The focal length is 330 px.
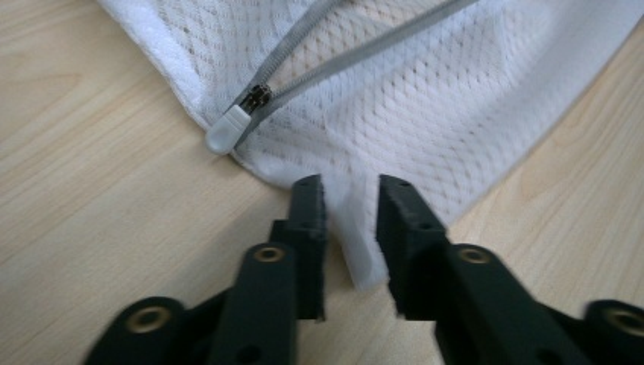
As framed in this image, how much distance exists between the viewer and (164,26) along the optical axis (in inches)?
4.87

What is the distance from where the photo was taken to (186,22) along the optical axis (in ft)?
0.415

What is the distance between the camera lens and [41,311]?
10.1 centimetres

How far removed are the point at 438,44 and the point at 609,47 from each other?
11.4cm

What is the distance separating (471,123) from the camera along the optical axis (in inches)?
6.08

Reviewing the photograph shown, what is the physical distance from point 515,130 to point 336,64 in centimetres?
9.2

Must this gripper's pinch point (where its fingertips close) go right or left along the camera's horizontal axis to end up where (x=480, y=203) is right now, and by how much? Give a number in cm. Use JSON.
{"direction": "right", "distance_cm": 5.8}

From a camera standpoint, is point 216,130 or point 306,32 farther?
point 306,32

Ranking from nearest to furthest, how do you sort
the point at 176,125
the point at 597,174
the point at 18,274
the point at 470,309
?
the point at 470,309, the point at 18,274, the point at 176,125, the point at 597,174

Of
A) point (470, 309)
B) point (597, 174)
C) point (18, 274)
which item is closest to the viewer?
point (470, 309)

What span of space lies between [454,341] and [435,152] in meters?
0.093

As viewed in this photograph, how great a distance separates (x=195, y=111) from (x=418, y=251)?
0.322 ft

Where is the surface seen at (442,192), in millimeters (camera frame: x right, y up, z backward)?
(51, -4, -138)

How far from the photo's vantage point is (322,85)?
137mm

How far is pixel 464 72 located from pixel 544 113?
4.5cm

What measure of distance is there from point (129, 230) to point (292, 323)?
87 millimetres

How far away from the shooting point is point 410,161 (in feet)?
0.464

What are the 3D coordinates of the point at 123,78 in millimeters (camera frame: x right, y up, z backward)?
(-81, 43, -134)

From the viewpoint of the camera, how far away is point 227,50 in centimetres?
12.7

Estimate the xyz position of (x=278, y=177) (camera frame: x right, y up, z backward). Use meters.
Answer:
(-0.017, 0.002, -0.126)

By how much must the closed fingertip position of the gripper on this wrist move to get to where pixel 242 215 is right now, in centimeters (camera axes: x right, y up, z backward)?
(-3.9, -0.4, -0.8)

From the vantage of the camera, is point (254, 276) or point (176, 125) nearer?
point (254, 276)

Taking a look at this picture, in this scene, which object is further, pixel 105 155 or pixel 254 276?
pixel 105 155

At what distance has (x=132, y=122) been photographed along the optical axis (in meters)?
0.128

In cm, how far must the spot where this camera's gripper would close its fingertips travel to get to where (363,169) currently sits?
1.6

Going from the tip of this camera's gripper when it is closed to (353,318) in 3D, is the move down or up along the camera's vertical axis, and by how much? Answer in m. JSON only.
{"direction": "down", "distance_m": 0.040}

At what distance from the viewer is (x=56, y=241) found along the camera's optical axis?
0.109 meters
